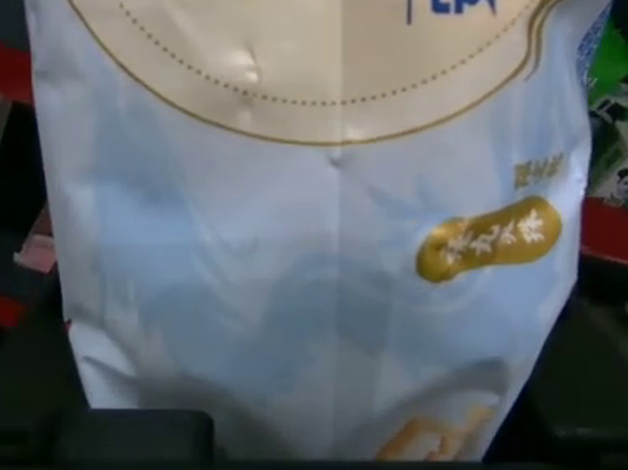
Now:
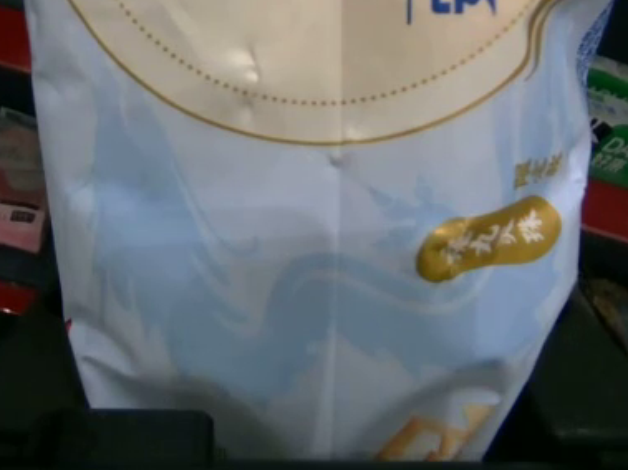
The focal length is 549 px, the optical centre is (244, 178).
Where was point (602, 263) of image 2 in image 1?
out of view
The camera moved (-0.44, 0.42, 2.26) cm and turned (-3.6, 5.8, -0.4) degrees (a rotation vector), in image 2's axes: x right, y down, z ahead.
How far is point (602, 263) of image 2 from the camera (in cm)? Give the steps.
Match in image 1: out of view, so can't triangulate
Depth ~ 93.3 cm
